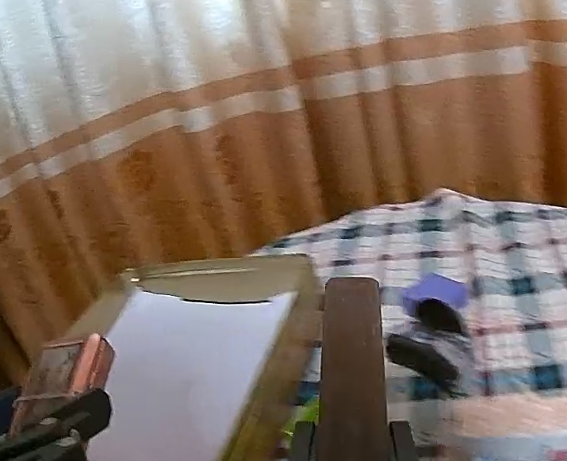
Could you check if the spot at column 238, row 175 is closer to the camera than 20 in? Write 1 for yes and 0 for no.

0

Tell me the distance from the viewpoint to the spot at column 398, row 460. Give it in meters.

0.092 m

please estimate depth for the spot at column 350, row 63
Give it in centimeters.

63.9 cm

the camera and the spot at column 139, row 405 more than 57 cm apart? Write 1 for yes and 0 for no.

0

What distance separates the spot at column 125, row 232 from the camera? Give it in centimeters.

83.8 cm

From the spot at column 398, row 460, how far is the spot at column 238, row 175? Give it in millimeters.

692 mm

